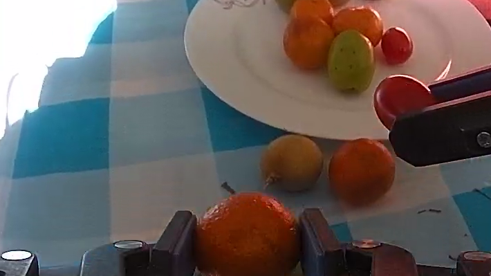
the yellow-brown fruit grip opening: 3 cm.
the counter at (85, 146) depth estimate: 28 cm.
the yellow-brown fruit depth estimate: 24 cm.
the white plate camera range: 31 cm.
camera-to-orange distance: 13 cm.
